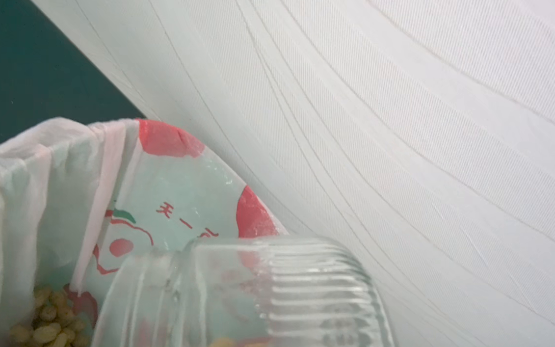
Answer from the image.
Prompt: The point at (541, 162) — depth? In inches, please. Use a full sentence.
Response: The point at (541, 162) appears at a camera distance of 17.1 in.

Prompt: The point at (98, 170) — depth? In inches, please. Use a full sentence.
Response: The point at (98, 170) appears at a camera distance of 7.3 in.

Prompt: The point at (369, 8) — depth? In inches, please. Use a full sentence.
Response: The point at (369, 8) appears at a camera distance of 15.7 in.

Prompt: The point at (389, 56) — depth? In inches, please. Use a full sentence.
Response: The point at (389, 56) appears at a camera distance of 16.6 in.

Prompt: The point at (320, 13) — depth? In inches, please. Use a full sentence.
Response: The point at (320, 13) appears at a camera distance of 16.3 in.

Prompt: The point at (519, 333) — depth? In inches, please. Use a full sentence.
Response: The point at (519, 333) appears at a camera distance of 22.8 in.

